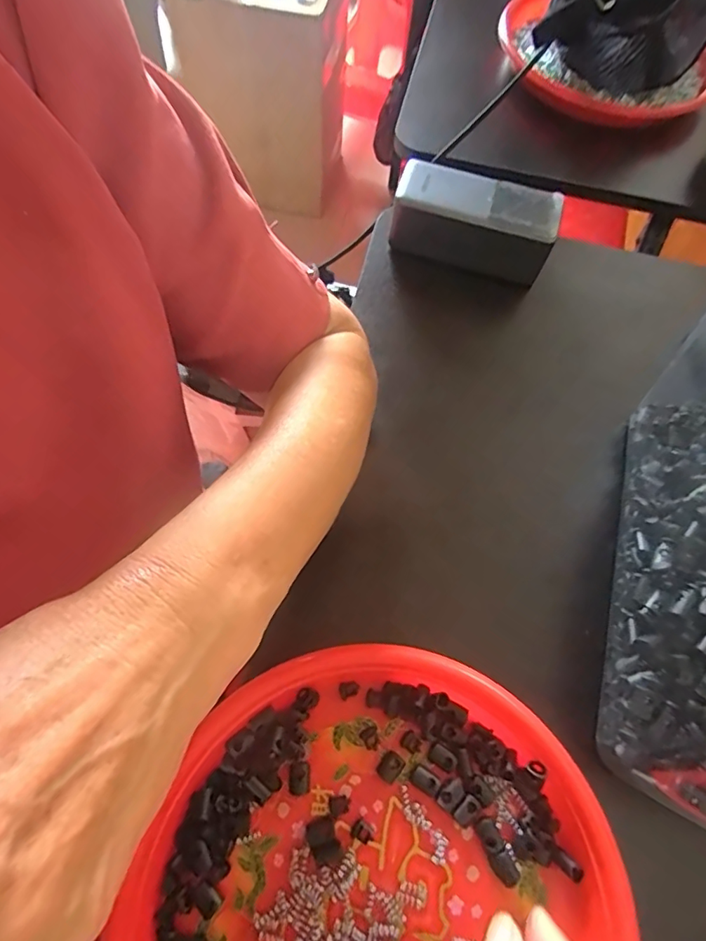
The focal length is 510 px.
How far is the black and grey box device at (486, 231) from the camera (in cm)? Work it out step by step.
Opposite edges: (393, 204), (555, 243)
Real size: about 13.9 cm
Size in pixels = sqrt((555 - 393)^2 + (243 - 204)^2) = 167 px
Distance from the camera = focal length * real size / size in pixels = 510 * 13.9 / 167 = 42.4 cm
